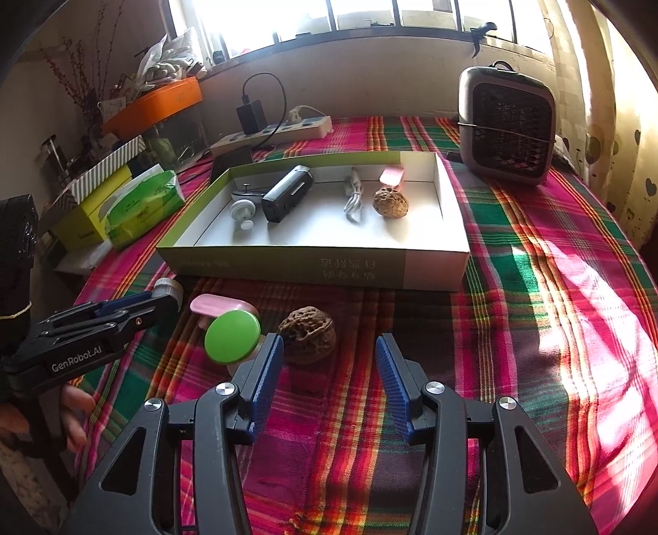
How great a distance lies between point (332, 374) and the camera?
0.433 ft

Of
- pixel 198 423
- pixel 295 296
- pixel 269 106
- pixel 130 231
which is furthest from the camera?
pixel 269 106

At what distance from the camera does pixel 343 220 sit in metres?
0.218

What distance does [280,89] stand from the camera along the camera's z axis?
47.6 cm

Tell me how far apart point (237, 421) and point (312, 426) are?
6.0 centimetres

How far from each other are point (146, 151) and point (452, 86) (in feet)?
2.391

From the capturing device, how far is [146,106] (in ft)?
1.131

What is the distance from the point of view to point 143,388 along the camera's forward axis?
138mm

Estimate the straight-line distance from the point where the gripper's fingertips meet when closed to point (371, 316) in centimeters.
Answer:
3.6

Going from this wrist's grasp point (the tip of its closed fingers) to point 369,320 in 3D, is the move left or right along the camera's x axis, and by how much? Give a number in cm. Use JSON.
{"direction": "right", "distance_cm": 2.4}

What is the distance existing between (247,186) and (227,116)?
0.424 m

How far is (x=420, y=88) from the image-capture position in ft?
1.365

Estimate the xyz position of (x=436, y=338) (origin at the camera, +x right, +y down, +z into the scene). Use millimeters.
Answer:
(63, 36, 134)

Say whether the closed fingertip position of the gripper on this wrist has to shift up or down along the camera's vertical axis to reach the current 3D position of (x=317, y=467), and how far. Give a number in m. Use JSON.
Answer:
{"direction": "down", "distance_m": 0.056}

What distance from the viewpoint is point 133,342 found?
169 millimetres

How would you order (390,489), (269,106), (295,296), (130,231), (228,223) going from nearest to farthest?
(390,489) → (295,296) → (228,223) → (130,231) → (269,106)

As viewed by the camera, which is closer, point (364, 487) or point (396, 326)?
point (364, 487)

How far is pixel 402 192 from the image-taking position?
233 mm

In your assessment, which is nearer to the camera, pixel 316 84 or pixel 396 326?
pixel 396 326

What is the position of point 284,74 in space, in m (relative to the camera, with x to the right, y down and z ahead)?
(-0.100, -0.471, 0.446)

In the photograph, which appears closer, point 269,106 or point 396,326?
point 396,326

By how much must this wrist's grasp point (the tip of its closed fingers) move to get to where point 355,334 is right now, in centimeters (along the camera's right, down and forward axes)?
(1.6, -0.2, 1.7)

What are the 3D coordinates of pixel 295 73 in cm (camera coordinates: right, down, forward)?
(-7.4, -46.8, 44.3)

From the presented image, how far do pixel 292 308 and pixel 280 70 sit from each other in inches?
22.77

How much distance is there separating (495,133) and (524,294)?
17.9 cm

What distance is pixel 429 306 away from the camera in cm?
14.8

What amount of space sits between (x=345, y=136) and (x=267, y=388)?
42.1 centimetres
